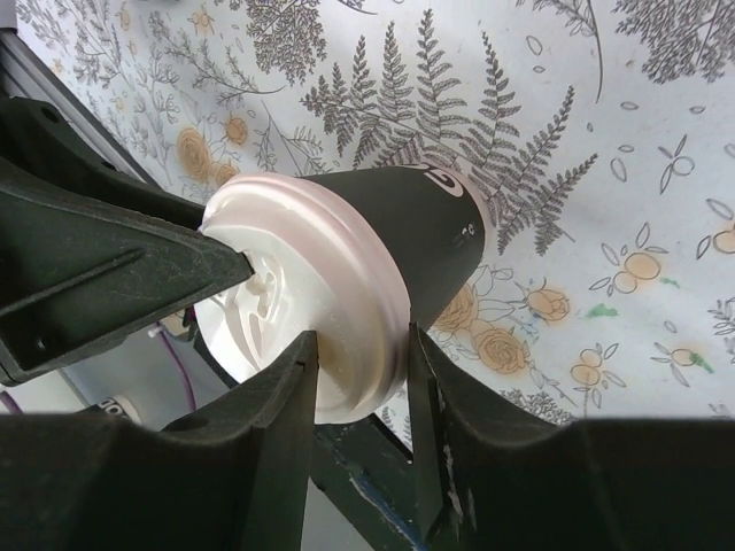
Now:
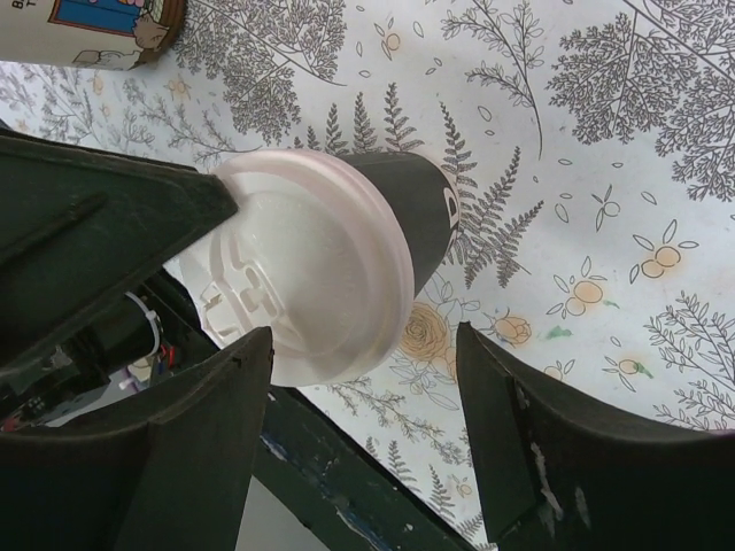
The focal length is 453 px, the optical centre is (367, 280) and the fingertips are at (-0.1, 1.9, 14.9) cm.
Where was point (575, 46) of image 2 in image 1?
out of view
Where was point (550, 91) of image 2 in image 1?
[619, 14]
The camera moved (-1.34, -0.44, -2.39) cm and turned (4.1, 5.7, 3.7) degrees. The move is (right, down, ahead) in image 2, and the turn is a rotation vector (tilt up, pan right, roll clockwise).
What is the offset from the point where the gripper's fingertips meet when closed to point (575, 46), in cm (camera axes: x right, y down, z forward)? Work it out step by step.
Same point in image 1: out of view, so can't triangulate
Depth by eye ≈ 18.7 cm
Right of the camera ≈ 8.7 cm
Down from the camera ≈ -9.8 cm
From the fingertips = (right, down, depth) − fingertips = (8.7, -9.8, 18.7) − (-0.1, 1.9, 14.9) = (8.8, -11.7, 3.8) cm
Between the fingers? no
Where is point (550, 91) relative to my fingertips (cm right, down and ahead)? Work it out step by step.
Same point in image 1: (619, 14)
Lens distortion: small
Corrected for the turn = (619, 14) rotated by (-4.1, -5.7, -3.7) degrees = (540, 54)
Parallax in y = 54 − 91 = -37 px
Pixels from centre = 54 − 280 = -226 px
Depth = (focal length × move down − pixels from centre × move ahead) ÷ parallax = (453 × (-0.44) − (-226) × (-2.39)) ÷ (-37) = (-199.32 − 540.14) ÷ (-37) = -739.46 ÷ (-37) = 20.0 cm
Right of the camera ≈ 8.2 cm
Down from the camera ≈ -8.5 cm
From the fingertips = (right, down, depth) − fingertips = (8.2, -8.5, 20.0) − (-0.1, 1.9, 14.9) = (8.3, -10.4, 5.1) cm
Between the fingers? no
